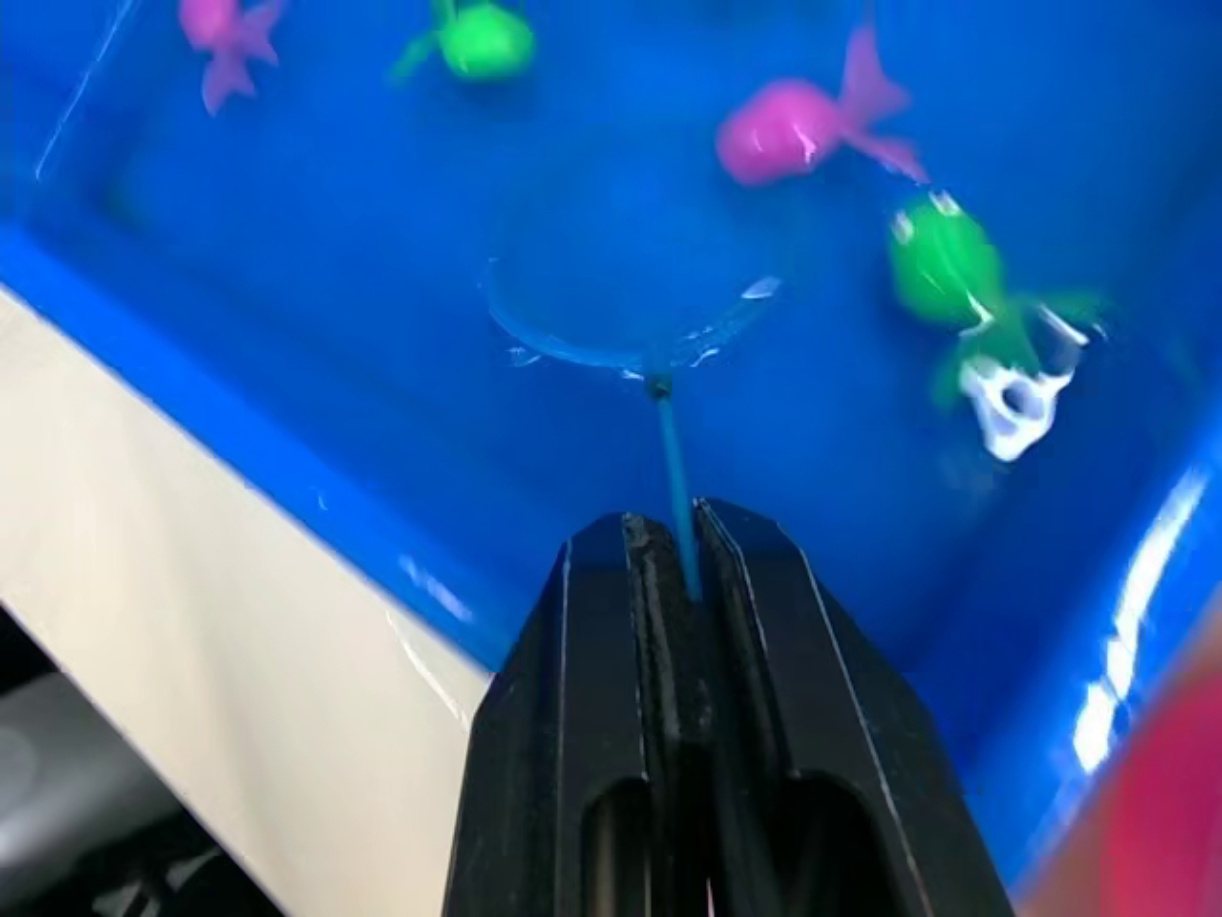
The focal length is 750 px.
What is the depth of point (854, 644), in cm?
6.6
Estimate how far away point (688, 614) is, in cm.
7.3
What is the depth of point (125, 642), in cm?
23.2
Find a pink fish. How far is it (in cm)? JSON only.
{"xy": [791, 125], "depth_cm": 13.6}
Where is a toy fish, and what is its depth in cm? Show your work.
Location: (948, 268)
Opposite edges: (973, 221), (1028, 376)
Size in pixels = sqrt((1028 - 973)^2 + (376 - 221)^2) = 164 px
Actual size: about 2.8 cm
Depth = focal length * actual size / size in pixels = 750 * 2.8 / 164 = 12.8 cm
